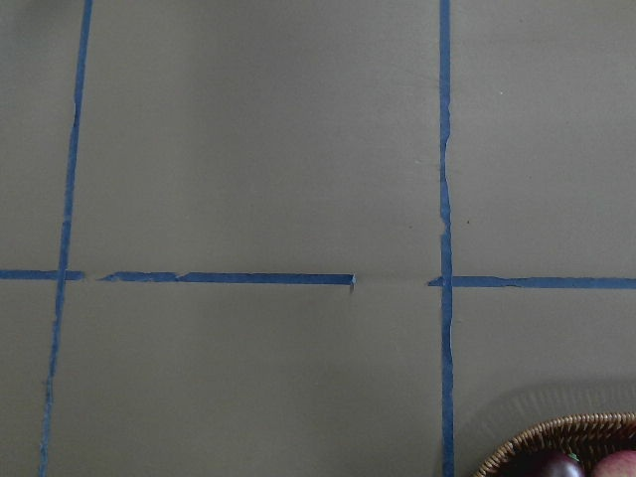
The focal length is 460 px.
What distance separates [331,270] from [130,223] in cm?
21.8

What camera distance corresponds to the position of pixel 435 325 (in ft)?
1.42

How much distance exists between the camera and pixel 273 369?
0.45 metres

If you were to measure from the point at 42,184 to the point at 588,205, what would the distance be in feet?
1.85

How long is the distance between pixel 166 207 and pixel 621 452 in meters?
0.47

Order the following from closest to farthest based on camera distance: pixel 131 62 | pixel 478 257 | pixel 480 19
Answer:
pixel 478 257 < pixel 480 19 < pixel 131 62

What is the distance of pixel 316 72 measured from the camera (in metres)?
0.48

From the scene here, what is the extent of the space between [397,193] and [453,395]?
0.20 metres

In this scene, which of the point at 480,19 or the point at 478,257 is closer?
the point at 478,257

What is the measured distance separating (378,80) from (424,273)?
0.20 meters

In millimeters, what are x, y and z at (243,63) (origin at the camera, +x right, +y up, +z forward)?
(-81, 187, 495)

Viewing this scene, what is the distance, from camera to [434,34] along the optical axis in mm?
474

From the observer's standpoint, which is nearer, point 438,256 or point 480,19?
point 438,256

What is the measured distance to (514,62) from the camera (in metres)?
0.46

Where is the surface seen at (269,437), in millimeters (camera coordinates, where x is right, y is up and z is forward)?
(-47, -191, 437)

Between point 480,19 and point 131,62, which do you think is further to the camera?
point 131,62

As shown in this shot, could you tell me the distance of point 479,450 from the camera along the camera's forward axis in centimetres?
41.3

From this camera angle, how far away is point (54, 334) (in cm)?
47.7

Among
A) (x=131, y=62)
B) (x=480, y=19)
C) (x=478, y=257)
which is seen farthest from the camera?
(x=131, y=62)

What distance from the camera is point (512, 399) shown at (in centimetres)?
41.6

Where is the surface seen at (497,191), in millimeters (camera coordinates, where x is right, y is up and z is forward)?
(172, 44, 445)

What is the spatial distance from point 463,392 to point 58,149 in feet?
1.61

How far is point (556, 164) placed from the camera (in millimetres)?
442
